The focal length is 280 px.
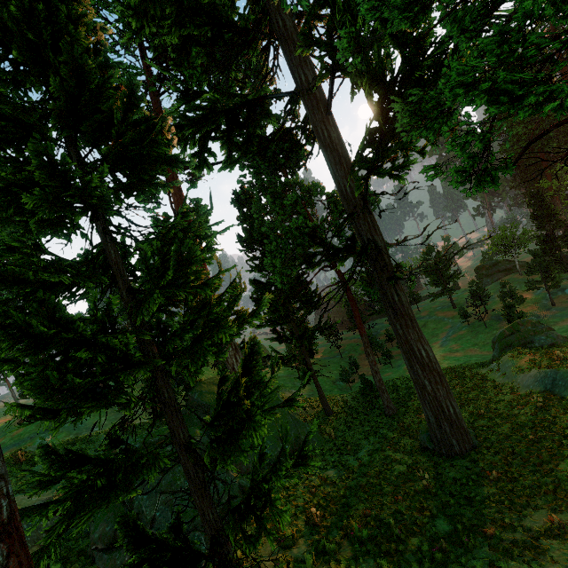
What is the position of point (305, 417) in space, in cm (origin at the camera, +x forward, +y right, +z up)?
(2880, 220, -1354)

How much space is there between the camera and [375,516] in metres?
11.3

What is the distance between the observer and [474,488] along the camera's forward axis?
12352 millimetres

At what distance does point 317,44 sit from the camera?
12.2 metres

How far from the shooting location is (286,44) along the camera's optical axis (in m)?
16.2

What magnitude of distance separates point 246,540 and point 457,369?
31931 millimetres

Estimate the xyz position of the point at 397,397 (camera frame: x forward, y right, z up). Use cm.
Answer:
(2838, 1131, -1131)

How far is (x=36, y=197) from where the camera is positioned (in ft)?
13.8

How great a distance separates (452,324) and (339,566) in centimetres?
5236

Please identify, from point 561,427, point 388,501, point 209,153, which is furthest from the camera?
point 209,153

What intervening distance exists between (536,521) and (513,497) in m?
1.84

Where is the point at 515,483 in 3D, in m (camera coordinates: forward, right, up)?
(12.02, 9.79, -8.44)

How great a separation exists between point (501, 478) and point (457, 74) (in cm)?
1606

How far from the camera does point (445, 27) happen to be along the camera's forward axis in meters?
7.04

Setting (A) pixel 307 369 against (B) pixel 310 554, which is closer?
(B) pixel 310 554

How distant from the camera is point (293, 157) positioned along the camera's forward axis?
73.1 ft

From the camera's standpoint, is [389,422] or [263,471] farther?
[389,422]

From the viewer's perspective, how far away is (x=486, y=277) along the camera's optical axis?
60156 millimetres

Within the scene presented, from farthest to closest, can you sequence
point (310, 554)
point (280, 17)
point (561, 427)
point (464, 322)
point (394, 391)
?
point (464, 322) > point (394, 391) > point (280, 17) > point (561, 427) > point (310, 554)

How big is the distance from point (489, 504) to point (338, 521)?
232 inches

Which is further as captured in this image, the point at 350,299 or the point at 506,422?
the point at 350,299

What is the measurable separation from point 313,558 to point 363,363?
42882 millimetres

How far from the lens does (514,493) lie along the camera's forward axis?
11531mm
